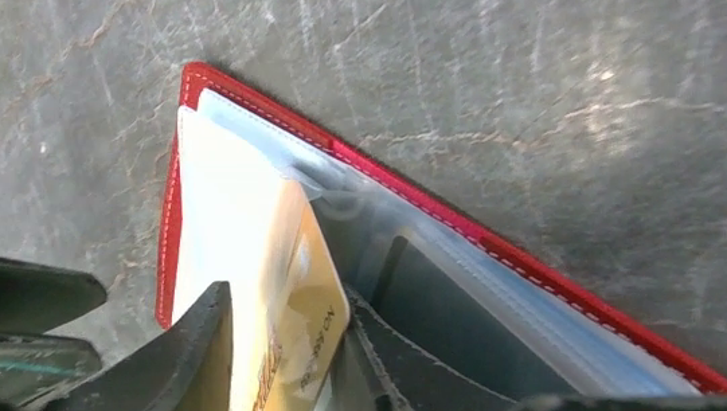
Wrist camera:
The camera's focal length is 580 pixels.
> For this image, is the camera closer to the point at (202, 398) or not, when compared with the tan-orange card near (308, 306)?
yes
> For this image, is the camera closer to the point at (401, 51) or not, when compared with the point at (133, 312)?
yes
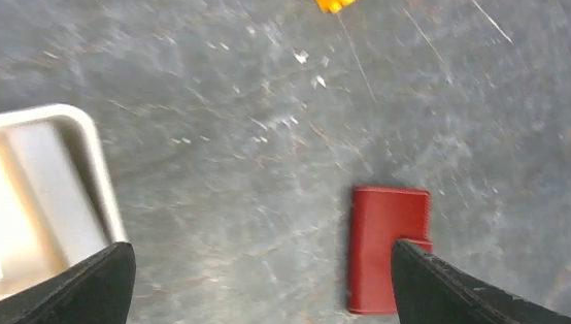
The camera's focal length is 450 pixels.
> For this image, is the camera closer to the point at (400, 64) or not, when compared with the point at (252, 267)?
no
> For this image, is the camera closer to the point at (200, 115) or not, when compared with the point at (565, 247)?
yes
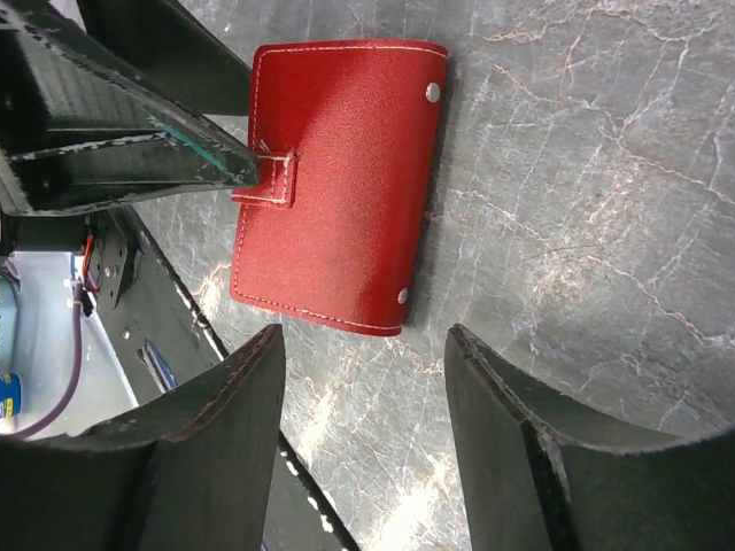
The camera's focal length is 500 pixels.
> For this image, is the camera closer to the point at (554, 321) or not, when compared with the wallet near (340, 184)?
yes
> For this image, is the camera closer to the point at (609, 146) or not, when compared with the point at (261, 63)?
yes
